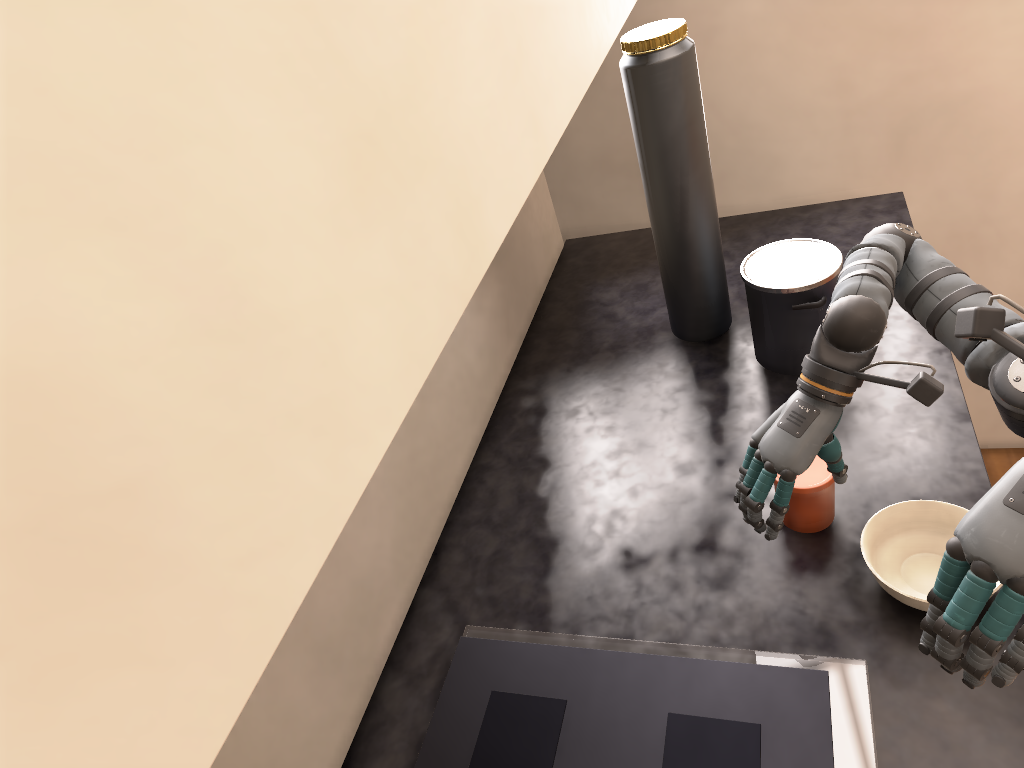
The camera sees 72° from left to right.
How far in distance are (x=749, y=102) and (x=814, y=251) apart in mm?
633

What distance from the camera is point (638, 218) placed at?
1.866 metres

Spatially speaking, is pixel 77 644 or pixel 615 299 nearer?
pixel 77 644

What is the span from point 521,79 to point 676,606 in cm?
68.7

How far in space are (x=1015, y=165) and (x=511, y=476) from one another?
1.321 metres

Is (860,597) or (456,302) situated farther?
(860,597)

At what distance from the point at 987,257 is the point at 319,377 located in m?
1.886

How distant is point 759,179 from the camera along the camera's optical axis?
1715 mm

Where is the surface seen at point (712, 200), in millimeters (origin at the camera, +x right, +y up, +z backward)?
(338, 310, -1189)

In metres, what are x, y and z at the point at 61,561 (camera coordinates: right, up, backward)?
(-0.116, -0.046, -0.181)

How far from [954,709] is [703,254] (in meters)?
0.759

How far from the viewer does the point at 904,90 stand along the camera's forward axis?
59.44 inches

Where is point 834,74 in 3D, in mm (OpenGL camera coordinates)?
(698, 670, -1526)

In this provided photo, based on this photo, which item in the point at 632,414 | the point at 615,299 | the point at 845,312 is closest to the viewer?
the point at 845,312

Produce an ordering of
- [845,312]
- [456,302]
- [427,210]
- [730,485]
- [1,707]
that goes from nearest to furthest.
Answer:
[1,707]
[427,210]
[456,302]
[845,312]
[730,485]

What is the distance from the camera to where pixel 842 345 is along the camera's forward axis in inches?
29.91

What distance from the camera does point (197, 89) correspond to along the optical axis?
0.231 m

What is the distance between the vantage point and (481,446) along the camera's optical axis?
1.290m

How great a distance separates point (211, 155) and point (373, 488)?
0.770 m

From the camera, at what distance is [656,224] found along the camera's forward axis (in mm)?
1220

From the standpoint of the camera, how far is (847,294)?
2.575ft

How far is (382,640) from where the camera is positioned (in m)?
0.966

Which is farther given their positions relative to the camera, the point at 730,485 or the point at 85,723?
the point at 730,485
